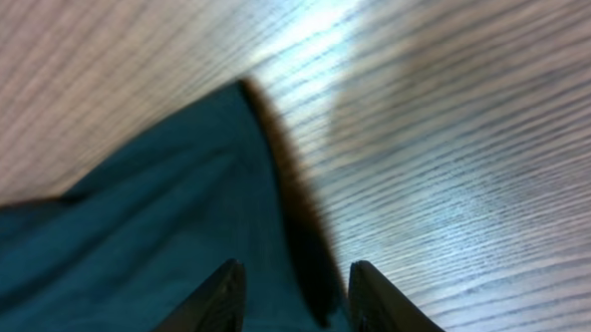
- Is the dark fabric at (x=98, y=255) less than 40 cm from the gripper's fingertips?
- Yes.
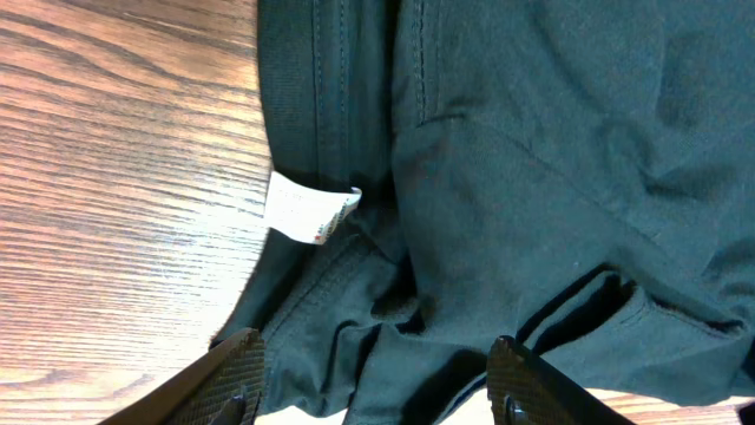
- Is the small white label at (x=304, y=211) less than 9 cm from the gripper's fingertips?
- Yes.
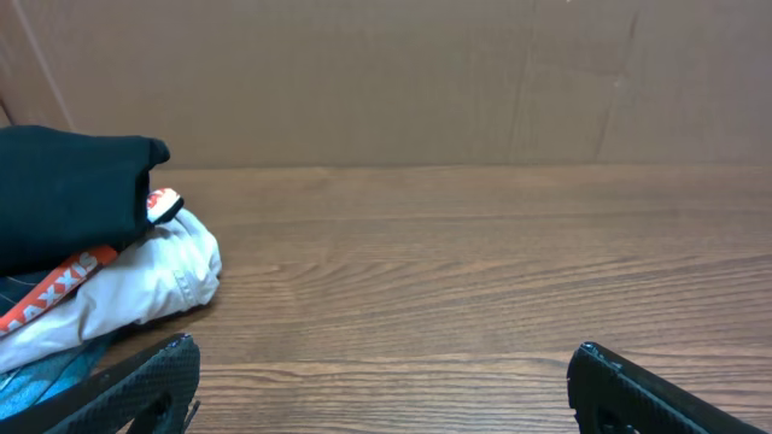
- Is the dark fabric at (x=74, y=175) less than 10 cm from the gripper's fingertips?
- No.
